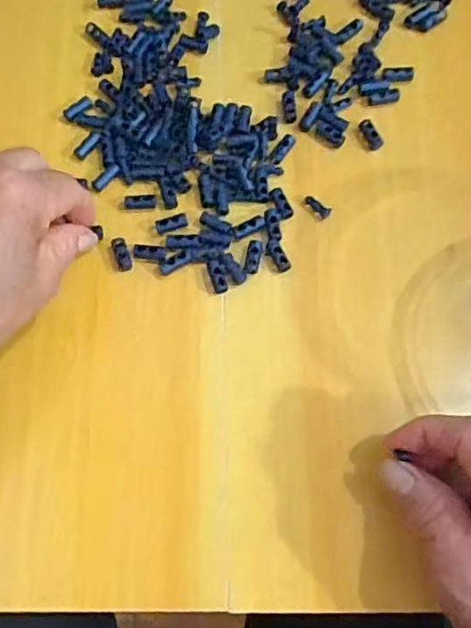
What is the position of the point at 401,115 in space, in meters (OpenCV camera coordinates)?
(0.100, -0.120, 0.361)

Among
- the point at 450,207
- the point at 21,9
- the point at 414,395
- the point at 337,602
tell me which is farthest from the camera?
the point at 21,9

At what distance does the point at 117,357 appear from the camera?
30.9 cm

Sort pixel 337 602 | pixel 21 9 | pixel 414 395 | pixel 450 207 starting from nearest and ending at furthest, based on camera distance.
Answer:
pixel 337 602
pixel 414 395
pixel 450 207
pixel 21 9

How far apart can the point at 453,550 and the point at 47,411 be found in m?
0.202

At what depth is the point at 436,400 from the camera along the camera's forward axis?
305 mm

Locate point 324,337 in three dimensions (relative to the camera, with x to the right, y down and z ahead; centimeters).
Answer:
(4.8, 1.3, 31.4)

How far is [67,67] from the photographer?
371 millimetres

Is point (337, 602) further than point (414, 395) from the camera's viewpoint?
No

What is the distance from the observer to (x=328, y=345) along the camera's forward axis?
1.026 feet

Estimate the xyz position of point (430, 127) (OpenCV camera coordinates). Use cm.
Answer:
(11.7, -11.2, 35.9)

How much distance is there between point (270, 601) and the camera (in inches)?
10.59

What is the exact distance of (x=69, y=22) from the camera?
1.254 feet

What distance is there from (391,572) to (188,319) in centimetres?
16.2

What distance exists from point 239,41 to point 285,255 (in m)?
0.155

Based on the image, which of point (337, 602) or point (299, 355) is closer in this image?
point (337, 602)

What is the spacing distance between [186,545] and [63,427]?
87 mm

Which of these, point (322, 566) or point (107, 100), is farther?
point (107, 100)

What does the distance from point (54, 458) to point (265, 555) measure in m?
0.116

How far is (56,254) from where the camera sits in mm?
284

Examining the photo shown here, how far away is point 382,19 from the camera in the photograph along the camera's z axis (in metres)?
0.384

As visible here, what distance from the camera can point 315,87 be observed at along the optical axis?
0.364m
